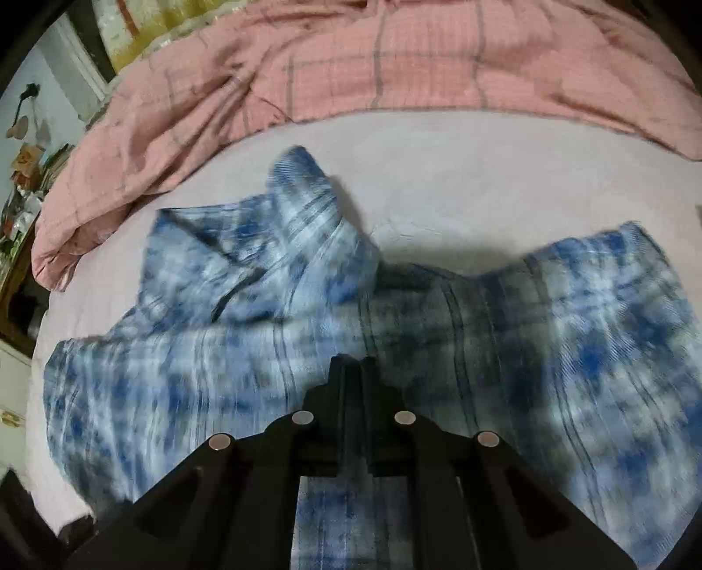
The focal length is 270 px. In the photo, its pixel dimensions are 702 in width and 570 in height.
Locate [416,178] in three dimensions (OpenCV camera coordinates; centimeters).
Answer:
(4.5, -8.1, 17.0)

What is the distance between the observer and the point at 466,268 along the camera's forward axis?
0.428 ft

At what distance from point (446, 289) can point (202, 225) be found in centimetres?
18.9

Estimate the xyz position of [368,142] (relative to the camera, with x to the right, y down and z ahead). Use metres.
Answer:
(0.016, -0.133, 0.207)

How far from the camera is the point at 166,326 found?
0.486 feet

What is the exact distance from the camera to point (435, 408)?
97mm

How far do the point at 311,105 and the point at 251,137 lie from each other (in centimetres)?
9.6

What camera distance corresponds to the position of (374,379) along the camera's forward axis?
0.316 feet

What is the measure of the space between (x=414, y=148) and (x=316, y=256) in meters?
0.134

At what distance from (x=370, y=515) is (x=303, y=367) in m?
0.071

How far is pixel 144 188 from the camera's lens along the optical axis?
282 millimetres

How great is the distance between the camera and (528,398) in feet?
0.289

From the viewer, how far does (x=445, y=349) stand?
0.105 m

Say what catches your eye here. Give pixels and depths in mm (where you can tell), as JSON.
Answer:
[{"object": "shirt", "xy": [592, 351]}, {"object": "collar", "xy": [303, 184], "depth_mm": 123}]

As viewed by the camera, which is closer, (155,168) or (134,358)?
(134,358)

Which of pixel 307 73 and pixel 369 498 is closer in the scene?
pixel 369 498

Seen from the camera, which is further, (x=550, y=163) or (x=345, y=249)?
(x=550, y=163)

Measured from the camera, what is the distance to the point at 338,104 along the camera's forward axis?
0.243m
